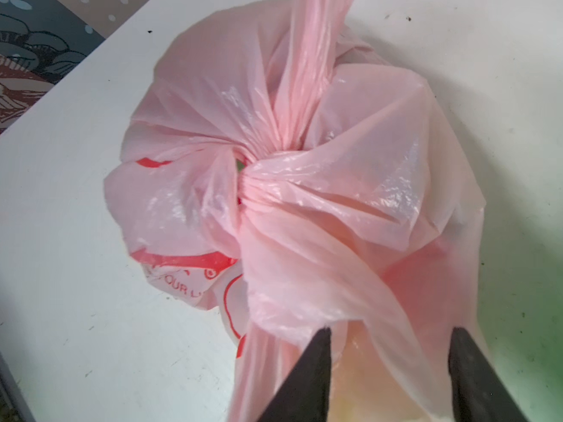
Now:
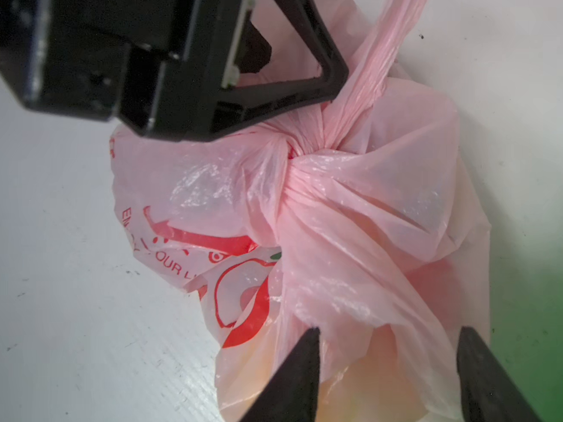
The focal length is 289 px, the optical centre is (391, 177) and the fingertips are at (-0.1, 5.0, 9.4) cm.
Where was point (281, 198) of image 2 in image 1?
[239, 209]
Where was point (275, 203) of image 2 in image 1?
[231, 215]
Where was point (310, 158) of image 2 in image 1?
[260, 164]
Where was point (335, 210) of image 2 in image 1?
[291, 212]
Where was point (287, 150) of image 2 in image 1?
[234, 160]
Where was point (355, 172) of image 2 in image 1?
[307, 170]
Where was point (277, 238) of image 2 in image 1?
[242, 249]
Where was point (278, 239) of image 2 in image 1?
[242, 250]
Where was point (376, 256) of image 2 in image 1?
[335, 253]
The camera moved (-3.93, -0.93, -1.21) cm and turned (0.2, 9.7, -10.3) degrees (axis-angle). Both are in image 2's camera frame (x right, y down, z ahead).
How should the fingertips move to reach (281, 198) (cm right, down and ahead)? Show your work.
Match in image 1: (239, 209)
Lens distortion: small
Without the rotation = (239, 209) rotated by (-0.2, -9.7, 10.3) degrees = (166, 178)
Shift in x = 166 - 281 = -115 px
Pixels from centre = 166 - 391 = -225 px
Depth = (focal length * move right - pixels from centre * move ahead) / shift = (289 * (-3.93) - (-225) * (-1.21)) / (-115) = (-1135.77 - 272.25) / (-115) = -1408.02 / (-115) = 12.2 cm
Right of the camera = (x - centre x) * depth / focal length = (281 - 391) * 12.2 / 289 = -4.6 cm
Down from the camera = (y - centre y) * depth / focal length = (198 - 177) * 12.2 / 289 = 0.9 cm
Offset = (right, down, depth) - fingertips = (-4.6, 0.9, 12.2) - (-0.1, 5.0, 9.4) = (-4.5, -4.1, 2.8) cm
Between the fingers? no
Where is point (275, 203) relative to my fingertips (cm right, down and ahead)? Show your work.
Match in image 1: (231, 215)
Lens distortion: small
Without the rotation = (231, 215) rotated by (-0.2, -9.7, 10.3) degrees = (155, 183)
Shift in x = 155 - 275 = -120 px
Pixels from centre = 155 - 391 = -236 px
Depth = (focal length * move right - pixels from centre * move ahead) / shift = (289 * (-3.93) - (-236) * (-1.21)) / (-120) = (-1135.77 - 285.56) / (-120) = -1421.33 / (-120) = 11.8 cm
Right of the camera = (x - centre x) * depth / focal length = (275 - 391) * 11.8 / 289 = -4.7 cm
Down from the camera = (y - centre y) * depth / focal length = (203 - 177) * 11.8 / 289 = 1.1 cm
Offset = (right, down, depth) - fingertips = (-4.7, 1.1, 11.8) - (-0.1, 5.0, 9.4) = (-4.6, -3.9, 2.4) cm
Between the fingers? no
